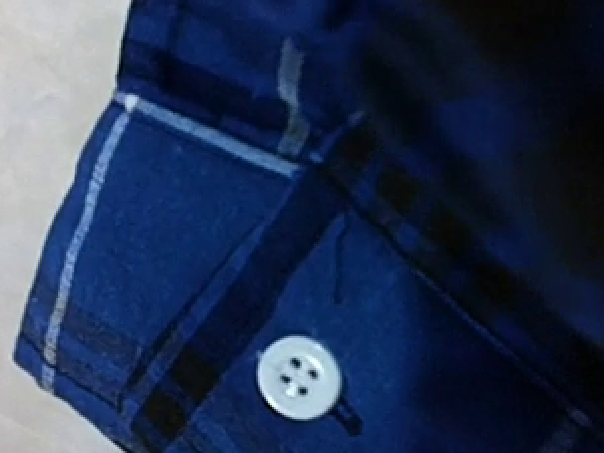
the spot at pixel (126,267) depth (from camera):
108 mm.
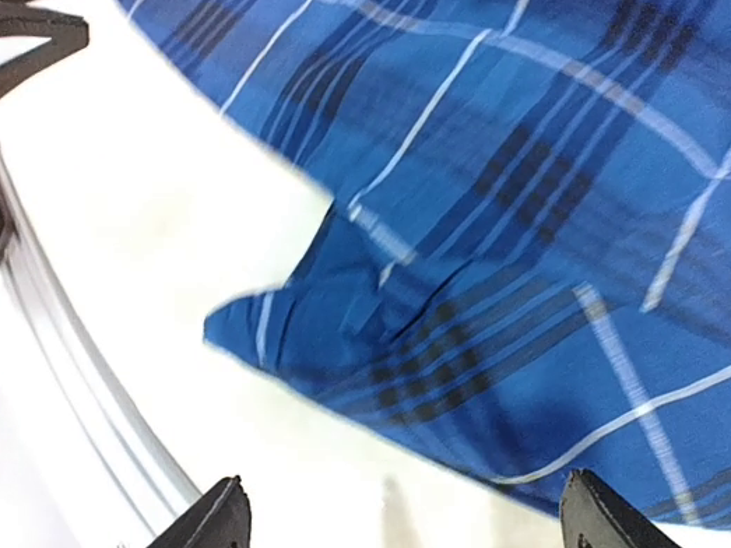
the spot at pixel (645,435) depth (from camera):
141 mm.
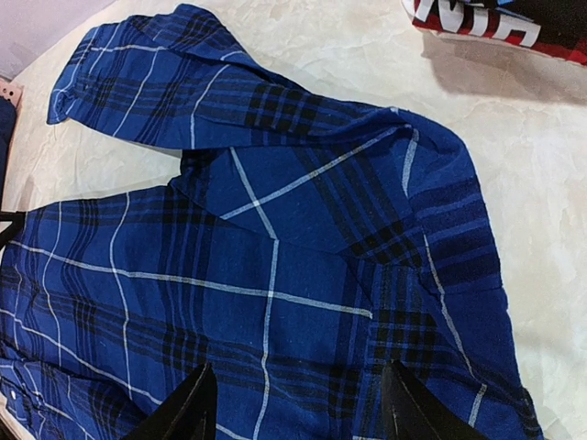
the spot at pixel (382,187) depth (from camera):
156 mm.
